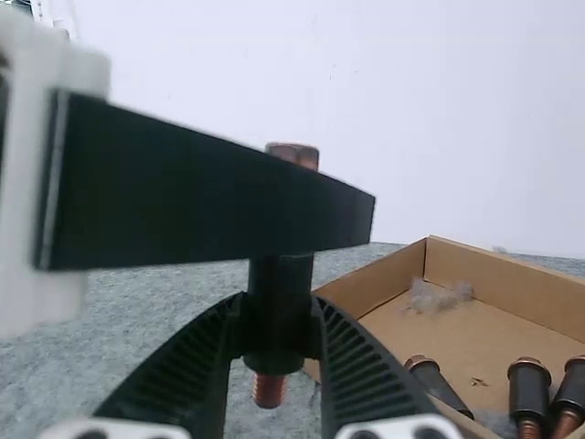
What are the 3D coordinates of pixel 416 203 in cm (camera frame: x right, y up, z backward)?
(12.5, 1.3, -40.8)

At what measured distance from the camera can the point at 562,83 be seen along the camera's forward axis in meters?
0.330

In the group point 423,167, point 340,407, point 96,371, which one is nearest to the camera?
point 340,407

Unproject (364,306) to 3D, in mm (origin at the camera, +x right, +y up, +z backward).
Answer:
(53, -63, -290)

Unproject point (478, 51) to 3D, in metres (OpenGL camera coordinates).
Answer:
(0.157, 0.136, -0.344)

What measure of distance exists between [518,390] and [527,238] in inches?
8.82

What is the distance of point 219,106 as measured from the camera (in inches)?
18.27

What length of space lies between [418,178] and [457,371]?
0.683 ft

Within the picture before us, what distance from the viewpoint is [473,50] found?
345 millimetres

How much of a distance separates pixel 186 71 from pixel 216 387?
17.05 inches

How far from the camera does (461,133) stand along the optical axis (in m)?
0.372

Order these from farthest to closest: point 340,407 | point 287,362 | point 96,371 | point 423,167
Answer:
point 423,167
point 96,371
point 287,362
point 340,407

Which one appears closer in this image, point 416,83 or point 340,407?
point 340,407

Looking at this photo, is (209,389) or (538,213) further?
(538,213)

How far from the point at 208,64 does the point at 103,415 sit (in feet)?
1.406

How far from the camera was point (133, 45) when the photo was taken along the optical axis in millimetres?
480

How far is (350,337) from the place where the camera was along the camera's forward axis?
10.5 centimetres

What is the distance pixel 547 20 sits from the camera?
31.8cm

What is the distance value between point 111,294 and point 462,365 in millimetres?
292

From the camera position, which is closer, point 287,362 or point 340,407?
point 340,407

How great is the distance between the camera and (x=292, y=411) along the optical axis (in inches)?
8.46

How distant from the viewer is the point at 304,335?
0.122 metres

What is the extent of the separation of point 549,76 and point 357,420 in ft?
1.158
